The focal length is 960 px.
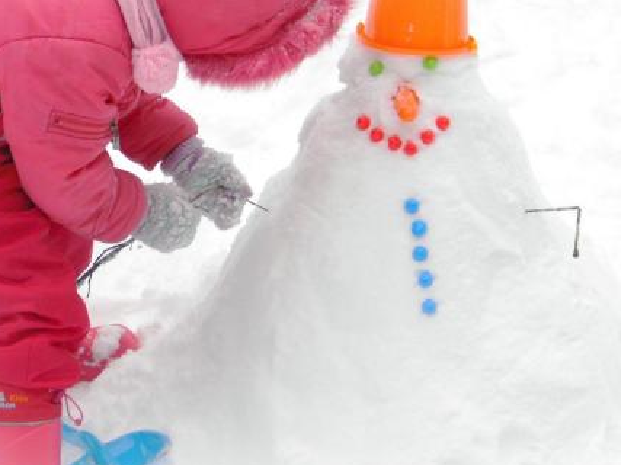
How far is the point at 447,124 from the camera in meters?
1.16

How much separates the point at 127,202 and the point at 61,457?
37 centimetres

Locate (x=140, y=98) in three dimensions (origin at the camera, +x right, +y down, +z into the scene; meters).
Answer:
(-0.24, -0.19, 1.35)

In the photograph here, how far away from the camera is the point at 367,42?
1178mm

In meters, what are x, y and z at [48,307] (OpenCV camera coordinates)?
(-0.33, 0.10, 1.22)

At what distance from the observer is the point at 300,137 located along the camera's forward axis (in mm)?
1286

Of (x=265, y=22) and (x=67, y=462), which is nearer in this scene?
(x=265, y=22)

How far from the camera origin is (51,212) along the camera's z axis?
3.88ft

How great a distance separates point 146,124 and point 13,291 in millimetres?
327

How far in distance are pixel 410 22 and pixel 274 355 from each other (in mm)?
446

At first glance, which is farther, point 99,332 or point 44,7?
point 99,332

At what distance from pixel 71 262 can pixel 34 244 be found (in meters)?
0.13

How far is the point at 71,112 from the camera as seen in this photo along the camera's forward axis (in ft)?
3.55

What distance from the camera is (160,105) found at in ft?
4.57

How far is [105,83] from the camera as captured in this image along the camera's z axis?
3.58 feet

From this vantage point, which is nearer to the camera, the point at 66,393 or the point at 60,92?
the point at 60,92

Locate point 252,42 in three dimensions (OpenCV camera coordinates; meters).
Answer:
(-0.07, -0.22, 1.11)

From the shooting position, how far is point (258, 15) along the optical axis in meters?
1.08

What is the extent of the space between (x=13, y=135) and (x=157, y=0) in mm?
227

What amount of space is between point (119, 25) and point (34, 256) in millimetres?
323

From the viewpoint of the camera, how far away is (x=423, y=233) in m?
1.16
